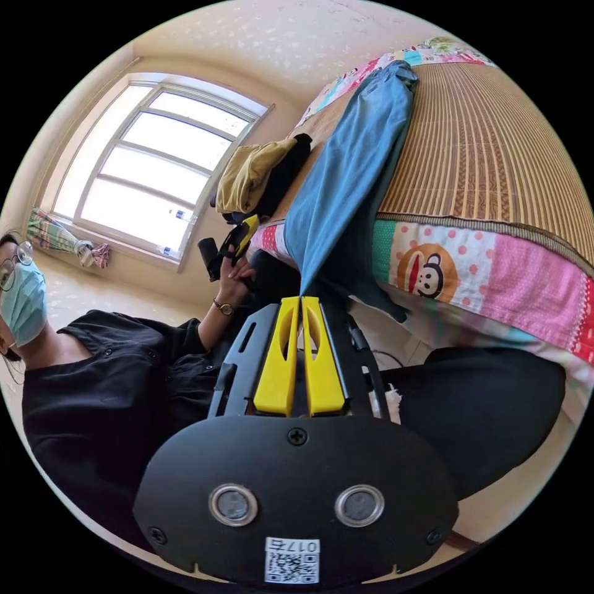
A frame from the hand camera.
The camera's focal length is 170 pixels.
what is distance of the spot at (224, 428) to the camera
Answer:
approximately 4.5 cm
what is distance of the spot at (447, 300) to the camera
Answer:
approximately 13.7 cm
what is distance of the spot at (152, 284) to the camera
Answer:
approximately 124.4 cm
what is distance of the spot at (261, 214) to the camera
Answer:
approximately 51.5 cm
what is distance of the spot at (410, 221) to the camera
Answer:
approximately 16.0 cm
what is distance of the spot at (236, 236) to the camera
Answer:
approximately 33.6 cm
